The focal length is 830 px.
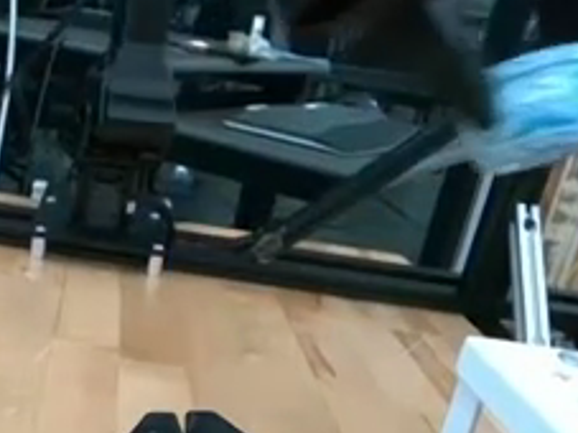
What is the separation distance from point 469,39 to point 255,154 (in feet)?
2.49

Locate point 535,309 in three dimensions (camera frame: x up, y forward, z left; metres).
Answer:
(-0.082, 0.764, -0.205)

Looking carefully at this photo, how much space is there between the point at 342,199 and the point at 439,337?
0.499ft

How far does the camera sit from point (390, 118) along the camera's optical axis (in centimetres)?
153.3

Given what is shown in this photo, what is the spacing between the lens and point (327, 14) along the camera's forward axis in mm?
400

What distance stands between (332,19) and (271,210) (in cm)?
75.3

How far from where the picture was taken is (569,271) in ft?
12.57

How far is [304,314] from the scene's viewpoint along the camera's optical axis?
73.7 centimetres

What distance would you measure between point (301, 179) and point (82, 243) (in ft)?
1.43

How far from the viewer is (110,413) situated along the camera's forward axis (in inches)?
19.01

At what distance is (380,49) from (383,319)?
15.75 inches

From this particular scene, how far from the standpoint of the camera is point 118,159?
72.5 centimetres

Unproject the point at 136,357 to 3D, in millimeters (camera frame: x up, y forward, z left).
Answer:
(-99, 569, 107)

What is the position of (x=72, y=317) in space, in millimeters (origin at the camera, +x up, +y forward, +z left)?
(-76, 608, 164)

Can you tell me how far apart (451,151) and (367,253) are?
6.10 inches

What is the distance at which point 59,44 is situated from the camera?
126.0cm

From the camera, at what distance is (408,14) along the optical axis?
393mm

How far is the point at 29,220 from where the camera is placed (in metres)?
0.77
